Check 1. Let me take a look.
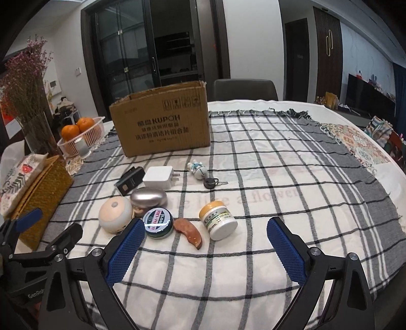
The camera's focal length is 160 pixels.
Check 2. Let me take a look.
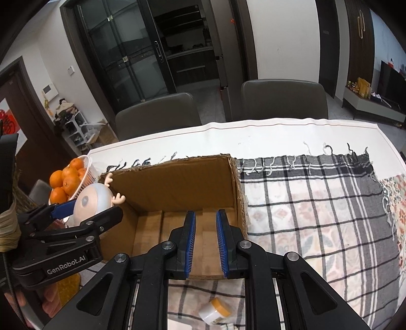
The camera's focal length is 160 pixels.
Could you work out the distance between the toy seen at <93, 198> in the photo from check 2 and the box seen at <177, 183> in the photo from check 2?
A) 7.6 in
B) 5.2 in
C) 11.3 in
B)
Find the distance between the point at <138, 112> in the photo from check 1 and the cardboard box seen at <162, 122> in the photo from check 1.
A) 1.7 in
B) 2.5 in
B)
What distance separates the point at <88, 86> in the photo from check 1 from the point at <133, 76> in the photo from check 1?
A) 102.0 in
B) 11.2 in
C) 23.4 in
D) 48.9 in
C)
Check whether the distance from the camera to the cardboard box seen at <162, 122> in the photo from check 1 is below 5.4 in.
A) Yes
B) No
B)
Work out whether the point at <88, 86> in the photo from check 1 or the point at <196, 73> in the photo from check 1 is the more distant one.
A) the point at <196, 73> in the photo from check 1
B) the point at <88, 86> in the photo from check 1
A)
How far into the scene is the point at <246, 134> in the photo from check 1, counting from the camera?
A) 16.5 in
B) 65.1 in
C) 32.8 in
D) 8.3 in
A)
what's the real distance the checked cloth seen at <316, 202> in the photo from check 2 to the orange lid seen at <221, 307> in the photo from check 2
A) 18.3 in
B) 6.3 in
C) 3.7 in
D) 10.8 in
D)
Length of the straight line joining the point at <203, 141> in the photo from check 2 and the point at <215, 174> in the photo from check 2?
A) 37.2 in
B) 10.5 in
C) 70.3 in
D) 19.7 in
B)
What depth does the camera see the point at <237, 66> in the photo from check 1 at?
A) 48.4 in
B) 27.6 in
A)
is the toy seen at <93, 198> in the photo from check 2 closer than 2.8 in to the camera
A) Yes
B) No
B)
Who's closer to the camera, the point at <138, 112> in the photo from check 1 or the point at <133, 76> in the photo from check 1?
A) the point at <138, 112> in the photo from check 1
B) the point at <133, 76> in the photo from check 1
A)
